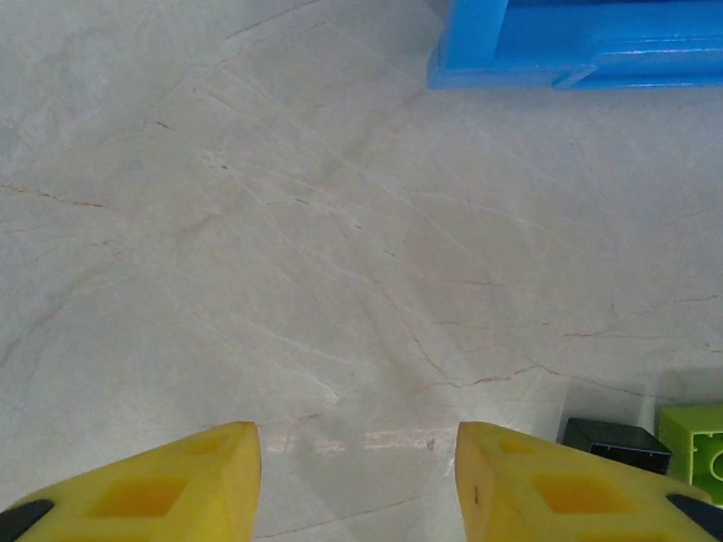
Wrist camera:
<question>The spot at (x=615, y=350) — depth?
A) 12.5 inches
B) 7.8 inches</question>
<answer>B) 7.8 inches</answer>
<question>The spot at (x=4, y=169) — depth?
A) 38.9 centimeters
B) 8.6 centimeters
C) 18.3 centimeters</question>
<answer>C) 18.3 centimeters</answer>
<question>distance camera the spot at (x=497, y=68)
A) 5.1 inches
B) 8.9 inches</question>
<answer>A) 5.1 inches</answer>
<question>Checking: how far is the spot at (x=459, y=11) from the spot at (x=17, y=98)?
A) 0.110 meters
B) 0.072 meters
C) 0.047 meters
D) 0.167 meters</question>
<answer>D) 0.167 meters</answer>
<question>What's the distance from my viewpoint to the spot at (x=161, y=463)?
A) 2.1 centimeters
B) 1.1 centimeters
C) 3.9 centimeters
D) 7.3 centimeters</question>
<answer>D) 7.3 centimeters</answer>
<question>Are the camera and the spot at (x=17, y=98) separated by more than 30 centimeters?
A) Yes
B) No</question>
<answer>B) No</answer>
